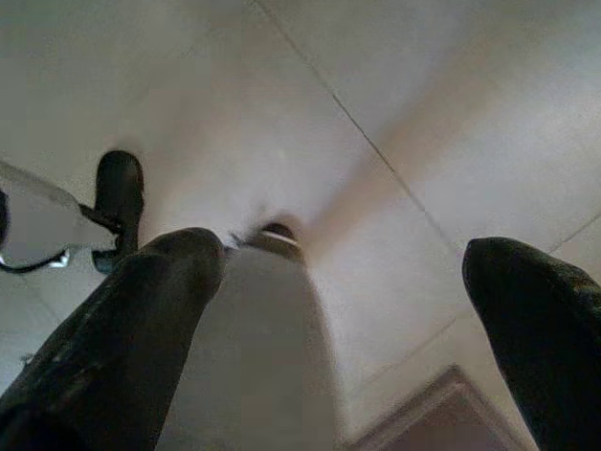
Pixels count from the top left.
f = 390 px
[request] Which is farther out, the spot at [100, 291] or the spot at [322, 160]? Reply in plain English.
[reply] Measured from the camera, the farther of the spot at [100, 291] and the spot at [322, 160] is the spot at [322, 160].
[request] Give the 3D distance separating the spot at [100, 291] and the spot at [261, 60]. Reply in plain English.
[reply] The vector from the spot at [100, 291] to the spot at [261, 60] has a length of 21.4 inches.
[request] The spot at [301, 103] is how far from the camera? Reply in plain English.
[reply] The photo places the spot at [301, 103] at a depth of 21.9 inches.
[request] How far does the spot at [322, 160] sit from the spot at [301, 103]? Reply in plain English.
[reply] A straight line from the spot at [301, 103] to the spot at [322, 160] would be 3.4 inches long.
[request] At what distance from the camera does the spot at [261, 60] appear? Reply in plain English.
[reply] The distance between the lens and the spot at [261, 60] is 21.8 inches.
